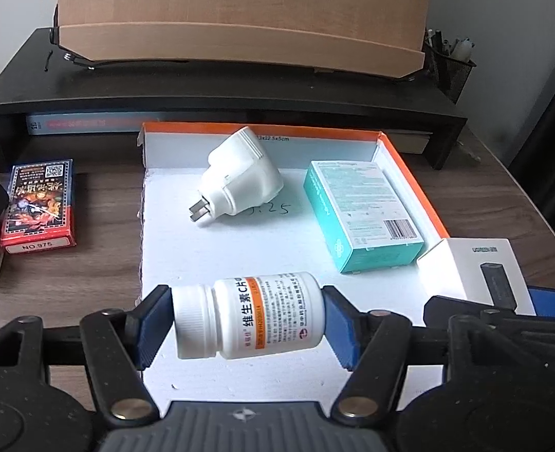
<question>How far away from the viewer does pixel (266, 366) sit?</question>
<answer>approx. 230 mm</answer>
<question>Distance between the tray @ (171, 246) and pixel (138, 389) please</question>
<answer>approx. 219 mm</answer>
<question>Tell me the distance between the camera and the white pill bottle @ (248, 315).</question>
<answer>approx. 129 mm</answer>
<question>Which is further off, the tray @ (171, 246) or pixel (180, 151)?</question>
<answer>pixel (180, 151)</answer>
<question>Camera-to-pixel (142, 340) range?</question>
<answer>approx. 100 mm</answer>
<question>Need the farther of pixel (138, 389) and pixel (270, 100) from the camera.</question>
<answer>pixel (270, 100)</answer>
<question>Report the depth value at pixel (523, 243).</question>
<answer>approx. 373 mm</answer>
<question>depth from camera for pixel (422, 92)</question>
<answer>approx. 394 mm</answer>
